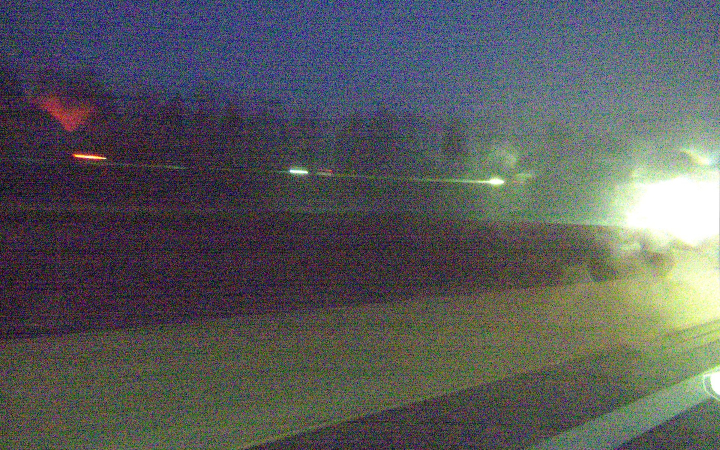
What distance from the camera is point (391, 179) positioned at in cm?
5118

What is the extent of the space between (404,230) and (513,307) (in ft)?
5.41

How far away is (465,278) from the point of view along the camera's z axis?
420 cm

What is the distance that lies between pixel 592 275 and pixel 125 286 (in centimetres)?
551

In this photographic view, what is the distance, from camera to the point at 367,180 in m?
50.2

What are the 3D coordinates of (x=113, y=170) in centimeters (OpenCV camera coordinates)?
(-2283, -502, 3380)

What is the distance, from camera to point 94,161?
111ft

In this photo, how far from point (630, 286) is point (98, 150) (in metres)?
40.7

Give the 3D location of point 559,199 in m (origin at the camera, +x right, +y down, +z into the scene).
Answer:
(28.91, -3.99, 54.27)

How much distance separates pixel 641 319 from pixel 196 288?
6058 mm

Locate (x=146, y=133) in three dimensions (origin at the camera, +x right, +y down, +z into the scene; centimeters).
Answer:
(-1962, -818, 3342)

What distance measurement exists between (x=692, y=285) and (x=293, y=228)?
7317 mm

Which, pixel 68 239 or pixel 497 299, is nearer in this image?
pixel 68 239

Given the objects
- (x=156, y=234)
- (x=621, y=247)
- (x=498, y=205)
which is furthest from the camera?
(x=498, y=205)

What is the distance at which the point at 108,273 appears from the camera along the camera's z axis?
2.90m

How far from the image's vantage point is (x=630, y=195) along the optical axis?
62987mm

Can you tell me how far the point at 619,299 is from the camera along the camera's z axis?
537cm

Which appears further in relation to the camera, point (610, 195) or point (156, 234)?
point (610, 195)

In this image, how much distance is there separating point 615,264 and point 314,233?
487cm

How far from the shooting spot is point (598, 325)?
16.3ft

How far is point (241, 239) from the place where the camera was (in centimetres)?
381

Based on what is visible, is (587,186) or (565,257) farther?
(587,186)

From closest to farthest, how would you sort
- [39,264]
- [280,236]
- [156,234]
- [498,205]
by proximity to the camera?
1. [39,264]
2. [156,234]
3. [280,236]
4. [498,205]
